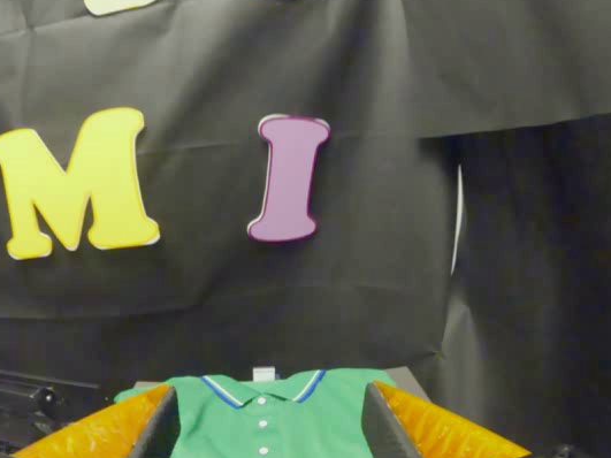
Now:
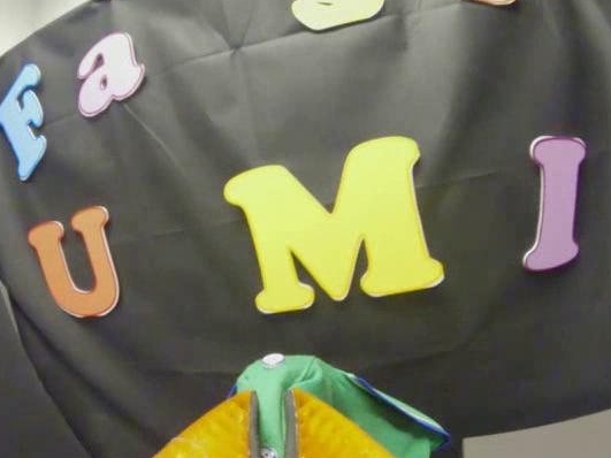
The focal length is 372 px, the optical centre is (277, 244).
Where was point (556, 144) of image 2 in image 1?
[291, 123]
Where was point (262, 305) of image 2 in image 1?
[12, 251]
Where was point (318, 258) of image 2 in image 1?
[54, 211]
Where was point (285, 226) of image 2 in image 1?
[30, 181]
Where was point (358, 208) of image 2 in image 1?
[87, 169]
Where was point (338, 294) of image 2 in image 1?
[71, 244]
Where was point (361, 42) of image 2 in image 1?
[129, 25]
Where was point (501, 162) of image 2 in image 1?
[227, 136]
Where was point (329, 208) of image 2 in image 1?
[65, 168]
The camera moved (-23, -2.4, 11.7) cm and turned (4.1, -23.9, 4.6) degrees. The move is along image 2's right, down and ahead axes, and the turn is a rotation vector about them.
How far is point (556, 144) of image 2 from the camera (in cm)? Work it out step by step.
Same point in image 1: (291, 123)
Lens distortion: too large to triangulate
Depth ≈ 51.8 cm
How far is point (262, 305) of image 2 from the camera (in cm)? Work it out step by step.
Same point in image 1: (12, 251)
Lens distortion: too large to triangulate
Depth ≈ 72.3 cm
